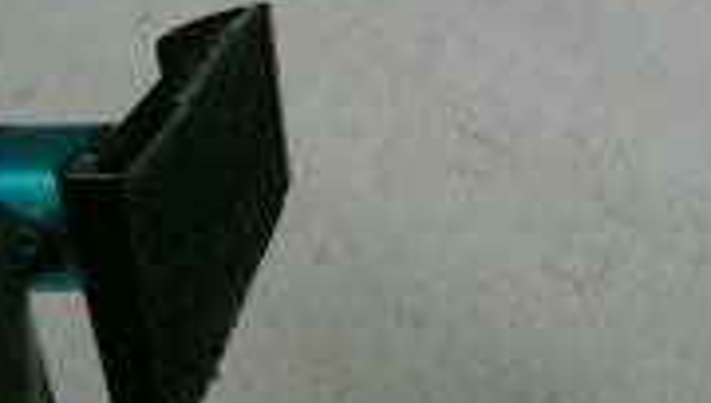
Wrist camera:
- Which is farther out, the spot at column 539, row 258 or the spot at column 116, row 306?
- the spot at column 539, row 258
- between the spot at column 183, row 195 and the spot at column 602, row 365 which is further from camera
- the spot at column 602, row 365
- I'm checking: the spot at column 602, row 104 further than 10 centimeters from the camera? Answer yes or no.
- yes
